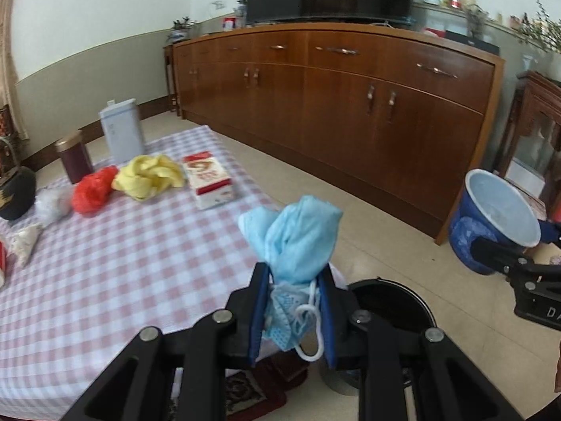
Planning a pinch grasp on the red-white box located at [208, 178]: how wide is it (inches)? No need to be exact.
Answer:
Looks like 2 inches.
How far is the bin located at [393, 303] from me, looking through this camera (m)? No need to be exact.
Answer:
I'd say 0.48 metres.
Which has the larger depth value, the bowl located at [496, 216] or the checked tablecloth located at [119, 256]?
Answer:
The checked tablecloth is further away.
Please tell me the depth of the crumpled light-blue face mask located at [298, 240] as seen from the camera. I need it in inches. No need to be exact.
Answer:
I'd say 4 inches.
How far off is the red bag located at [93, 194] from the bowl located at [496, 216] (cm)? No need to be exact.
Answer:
Close to 52 centimetres.
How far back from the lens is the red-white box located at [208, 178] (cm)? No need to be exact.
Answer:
That's 30 centimetres.
